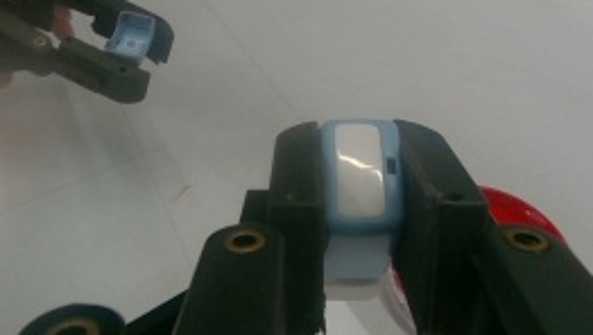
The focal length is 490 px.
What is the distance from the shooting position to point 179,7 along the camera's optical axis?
0.396 meters

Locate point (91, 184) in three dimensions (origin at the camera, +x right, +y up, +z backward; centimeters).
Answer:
(-11.4, -0.9, -28.0)

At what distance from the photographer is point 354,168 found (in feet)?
0.293

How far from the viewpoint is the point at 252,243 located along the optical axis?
0.072 meters

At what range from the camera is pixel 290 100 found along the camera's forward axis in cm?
31.0

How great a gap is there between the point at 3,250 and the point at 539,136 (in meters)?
0.291

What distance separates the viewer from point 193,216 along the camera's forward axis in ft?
0.847

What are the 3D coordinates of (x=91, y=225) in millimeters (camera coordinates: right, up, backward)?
(-106, -30, -261)

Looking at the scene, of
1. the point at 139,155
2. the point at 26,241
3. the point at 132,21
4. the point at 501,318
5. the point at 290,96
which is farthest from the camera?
the point at 290,96

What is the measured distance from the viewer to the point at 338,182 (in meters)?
0.088

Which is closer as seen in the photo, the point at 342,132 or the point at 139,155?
the point at 342,132

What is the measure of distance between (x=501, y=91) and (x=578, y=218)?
0.315 ft

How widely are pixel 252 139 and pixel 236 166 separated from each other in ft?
0.072

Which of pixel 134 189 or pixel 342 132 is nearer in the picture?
pixel 342 132

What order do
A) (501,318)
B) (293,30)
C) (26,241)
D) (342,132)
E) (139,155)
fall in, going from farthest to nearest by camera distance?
1. (293,30)
2. (139,155)
3. (26,241)
4. (342,132)
5. (501,318)

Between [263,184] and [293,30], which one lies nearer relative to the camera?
[263,184]

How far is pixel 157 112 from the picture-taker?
12.39 inches

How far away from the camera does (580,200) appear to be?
0.241m

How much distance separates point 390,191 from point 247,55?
27.7cm

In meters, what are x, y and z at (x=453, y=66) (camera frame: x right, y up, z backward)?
(0.104, 0.067, -0.317)

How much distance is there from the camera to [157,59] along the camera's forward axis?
0.822ft

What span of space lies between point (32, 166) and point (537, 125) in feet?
0.965
